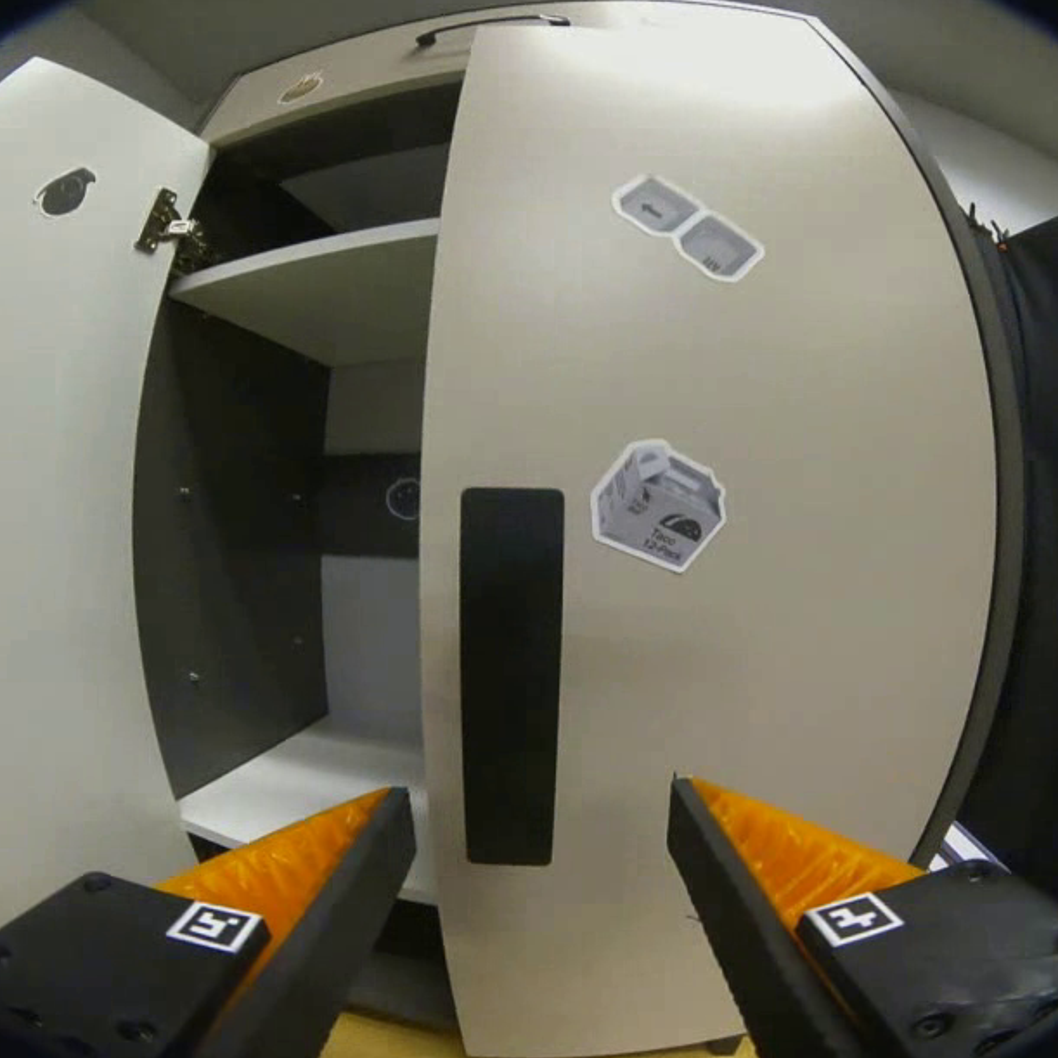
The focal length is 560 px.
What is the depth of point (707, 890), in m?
0.10
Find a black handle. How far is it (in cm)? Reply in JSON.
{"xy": [506, 515], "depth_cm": 15.9}
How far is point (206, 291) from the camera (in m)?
0.29
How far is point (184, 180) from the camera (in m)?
0.26
